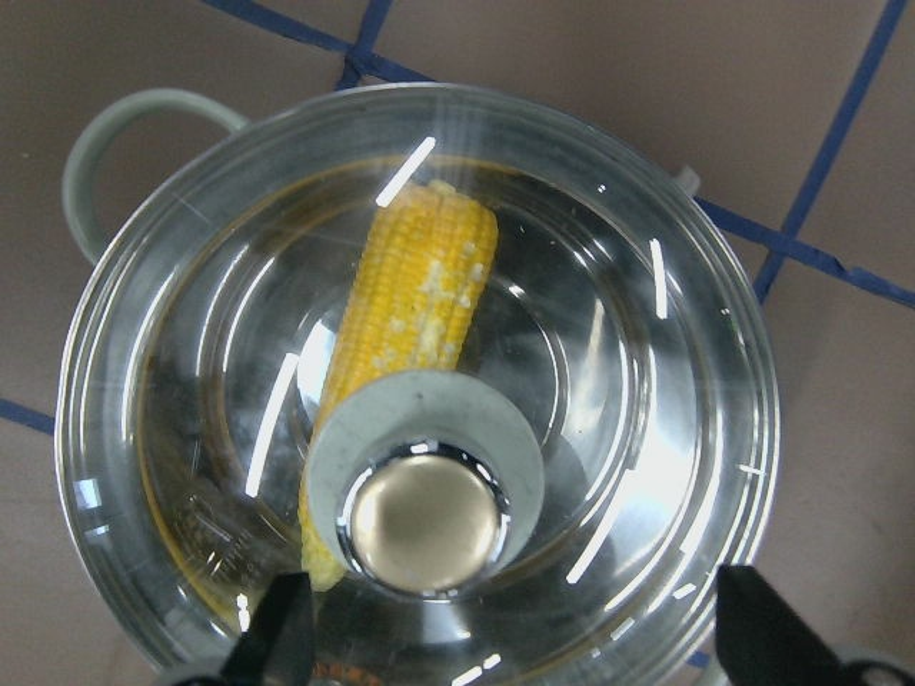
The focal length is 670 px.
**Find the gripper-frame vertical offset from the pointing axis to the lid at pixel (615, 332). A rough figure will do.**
up: 47 millimetres

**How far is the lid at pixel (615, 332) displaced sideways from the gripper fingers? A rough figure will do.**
right: 56 millimetres

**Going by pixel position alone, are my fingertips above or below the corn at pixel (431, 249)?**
below

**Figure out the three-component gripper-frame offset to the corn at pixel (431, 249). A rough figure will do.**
left: 24 millimetres, up: 83 millimetres, forward: 113 millimetres

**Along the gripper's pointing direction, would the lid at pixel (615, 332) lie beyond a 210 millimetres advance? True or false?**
false

